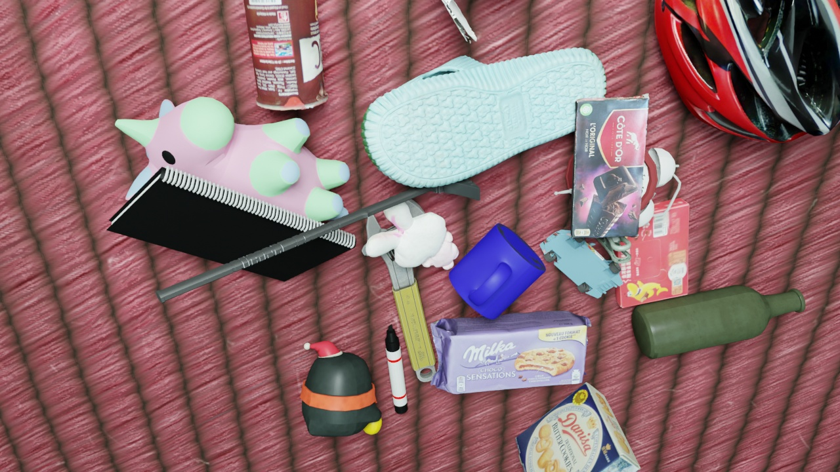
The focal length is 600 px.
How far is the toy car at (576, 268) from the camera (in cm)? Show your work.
Edge pixels: (549, 235), (609, 289)
True span: about 9.9 cm
Span in pixels = sqrt((609 - 549)^2 + (289 - 235)^2) = 81 px
Depth = focal length * true span / span in pixels = 600 * 9.9 / 81 = 73.3 cm
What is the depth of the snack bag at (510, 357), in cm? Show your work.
Edge pixels: (437, 356), (587, 344)
True span: about 19.6 cm
Span in pixels = sqrt((587 - 437)^2 + (356 - 344)^2) = 150 px
Depth = focal length * true span / span in pixels = 600 * 19.6 / 150 = 78.4 cm
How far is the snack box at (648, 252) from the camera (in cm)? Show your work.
Edge pixels: (656, 203), (654, 301)
True span: about 12.4 cm
Span in pixels = sqrt((656 - 654)^2 + (301 - 203)^2) = 98 px
Depth = focal length * true span / span in pixels = 600 * 12.4 / 98 = 75.9 cm
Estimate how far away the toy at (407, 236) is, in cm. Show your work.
Edge pixels: (362, 247), (457, 247)
True span: about 10.9 cm
Span in pixels = 457 - 362 = 95 px
Depth = focal length * true span / span in pixels = 600 * 10.9 / 95 = 68.8 cm
